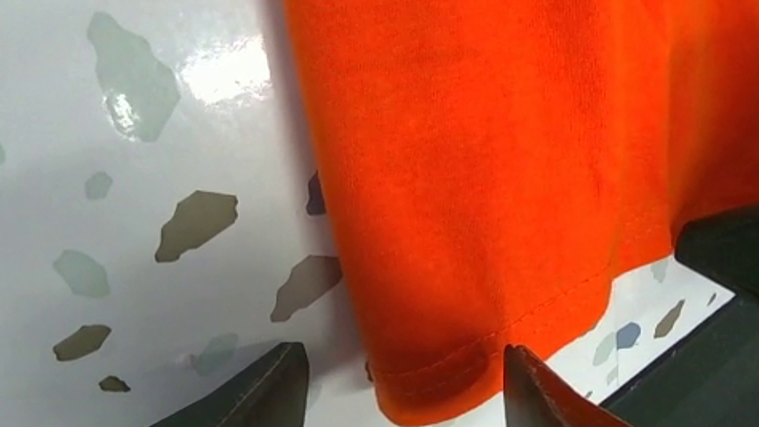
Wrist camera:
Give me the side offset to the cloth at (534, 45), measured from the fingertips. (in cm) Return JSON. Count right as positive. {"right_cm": 3.1}
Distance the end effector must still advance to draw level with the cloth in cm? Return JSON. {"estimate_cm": 5.0}
